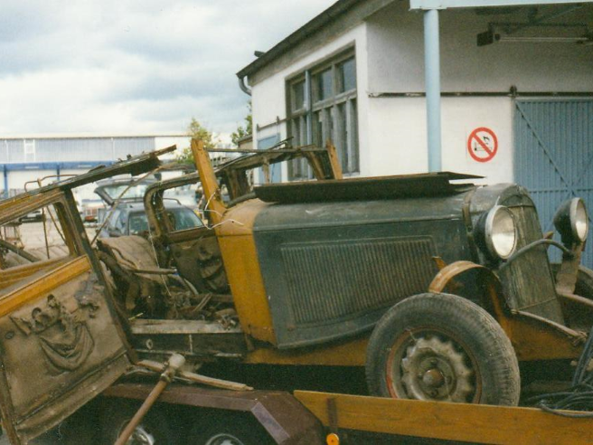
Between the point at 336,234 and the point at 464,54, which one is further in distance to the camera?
the point at 464,54

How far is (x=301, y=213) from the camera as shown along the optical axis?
407cm

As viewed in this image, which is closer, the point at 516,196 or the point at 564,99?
the point at 516,196

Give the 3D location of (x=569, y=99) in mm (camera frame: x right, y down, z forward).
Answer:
(3897, -1765, 9914)

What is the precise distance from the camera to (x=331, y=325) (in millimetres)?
3961

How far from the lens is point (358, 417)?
337cm

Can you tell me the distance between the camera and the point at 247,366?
460cm

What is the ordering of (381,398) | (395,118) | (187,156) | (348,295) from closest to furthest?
1. (381,398)
2. (348,295)
3. (395,118)
4. (187,156)

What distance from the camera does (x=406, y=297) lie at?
12.5 ft

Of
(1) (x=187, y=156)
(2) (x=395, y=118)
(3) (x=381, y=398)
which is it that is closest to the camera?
(3) (x=381, y=398)

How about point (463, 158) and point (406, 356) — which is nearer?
point (406, 356)

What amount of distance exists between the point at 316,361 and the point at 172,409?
0.91 metres

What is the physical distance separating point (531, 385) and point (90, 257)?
281 centimetres

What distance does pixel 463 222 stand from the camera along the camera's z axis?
366 centimetres

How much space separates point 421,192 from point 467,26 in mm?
6175

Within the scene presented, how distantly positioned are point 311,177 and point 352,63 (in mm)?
2204

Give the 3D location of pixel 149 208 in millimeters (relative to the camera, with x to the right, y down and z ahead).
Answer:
(-1103, -105, 5179)

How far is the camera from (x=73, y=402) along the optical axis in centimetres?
402

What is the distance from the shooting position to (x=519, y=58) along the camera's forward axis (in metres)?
9.64

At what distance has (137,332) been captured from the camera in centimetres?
461

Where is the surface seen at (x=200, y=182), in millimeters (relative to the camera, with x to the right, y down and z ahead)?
(-659, -275, 4722)

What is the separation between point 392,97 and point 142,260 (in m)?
5.10

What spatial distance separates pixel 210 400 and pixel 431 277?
138 cm
